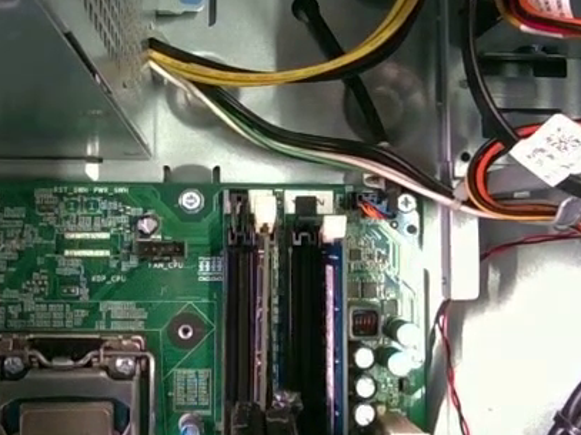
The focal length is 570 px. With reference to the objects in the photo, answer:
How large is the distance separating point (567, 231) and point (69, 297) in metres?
0.179

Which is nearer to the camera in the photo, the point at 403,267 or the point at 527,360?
the point at 403,267

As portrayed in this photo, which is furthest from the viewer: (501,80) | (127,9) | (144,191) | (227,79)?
(501,80)

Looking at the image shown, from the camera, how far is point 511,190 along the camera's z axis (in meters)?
0.173

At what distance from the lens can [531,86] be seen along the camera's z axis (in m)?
0.211

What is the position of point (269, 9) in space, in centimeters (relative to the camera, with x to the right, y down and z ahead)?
(-0.8, -7.6, 20.4)

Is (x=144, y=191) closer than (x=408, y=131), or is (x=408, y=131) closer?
(x=144, y=191)

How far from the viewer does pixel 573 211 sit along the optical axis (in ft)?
0.562

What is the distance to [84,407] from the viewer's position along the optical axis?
17.4 centimetres

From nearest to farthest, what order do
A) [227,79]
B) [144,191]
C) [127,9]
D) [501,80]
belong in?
[127,9]
[227,79]
[144,191]
[501,80]

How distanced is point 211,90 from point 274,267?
0.060 meters

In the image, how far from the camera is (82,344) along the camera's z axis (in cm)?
17.8

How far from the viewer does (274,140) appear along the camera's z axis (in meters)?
0.187

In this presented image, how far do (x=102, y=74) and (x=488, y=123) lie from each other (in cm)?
9.3

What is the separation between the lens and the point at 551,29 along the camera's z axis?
0.479 ft

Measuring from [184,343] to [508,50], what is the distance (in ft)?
0.495

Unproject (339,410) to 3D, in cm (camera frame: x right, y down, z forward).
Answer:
(1.4, 5.8, 17.3)

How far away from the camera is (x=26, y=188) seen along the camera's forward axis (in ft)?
0.588

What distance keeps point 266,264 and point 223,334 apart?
2.8cm

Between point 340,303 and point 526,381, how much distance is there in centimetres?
9.0

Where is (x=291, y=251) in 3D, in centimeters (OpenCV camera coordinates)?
(0.0, 1.1, 18.3)

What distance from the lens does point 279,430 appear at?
0.430ft

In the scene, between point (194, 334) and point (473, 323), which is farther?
point (473, 323)
